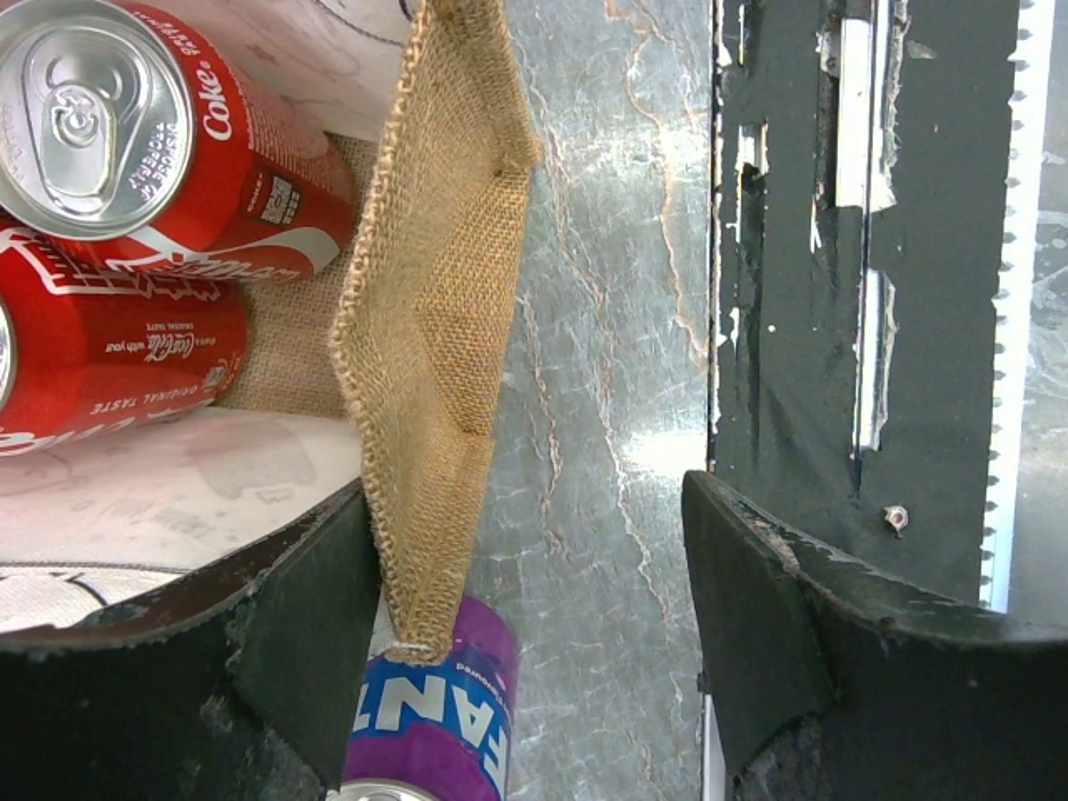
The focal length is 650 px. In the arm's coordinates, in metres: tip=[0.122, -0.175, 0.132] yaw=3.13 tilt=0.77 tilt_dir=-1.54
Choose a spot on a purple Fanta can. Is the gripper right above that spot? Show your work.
Purple Fanta can: pixel (426, 735)
Where the gripper would land: (549, 412)
Offset right in the picture ≈ -0.032 m
Offset up in the picture ≈ -0.078 m
Picture right, in the arm's axes = (cos(yaw), sin(yaw)) = (cos(3.13), sin(3.13)) = (-1.000, 0.012)
Picture up, in the arm's axes = (-sin(yaw), cos(yaw)) = (-0.012, -1.000)
Move = offset right × picture right + offset up × picture up = -0.032 × (-1.000, 0.012) + (-0.078) × (-0.012, -1.000) = (0.033, 0.078) m
Goal = tip + move = (0.122, -0.175) + (0.033, 0.078) = (0.155, -0.097) m
Length of the move = √(0.033² + 0.078²) = 0.085 m
Lined up (within 0.02 m)? 0.085 ≥ 0.02, so no
